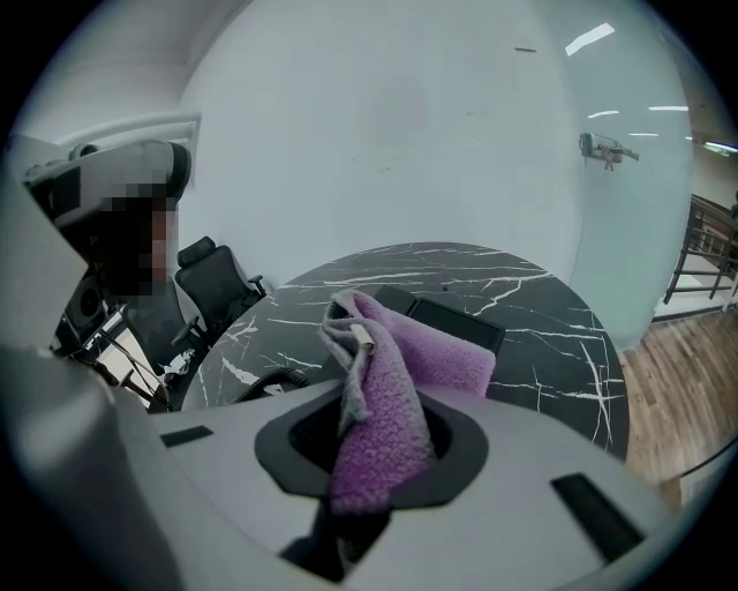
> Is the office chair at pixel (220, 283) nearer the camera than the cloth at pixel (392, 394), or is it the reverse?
the cloth
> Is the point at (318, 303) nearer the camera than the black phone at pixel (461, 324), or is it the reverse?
the black phone at pixel (461, 324)
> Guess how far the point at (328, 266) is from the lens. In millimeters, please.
approximately 614 mm
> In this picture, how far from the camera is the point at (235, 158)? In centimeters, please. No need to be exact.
approximately 80 cm
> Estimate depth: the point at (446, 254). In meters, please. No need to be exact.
approximately 0.45 m
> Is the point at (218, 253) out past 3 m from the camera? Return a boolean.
false
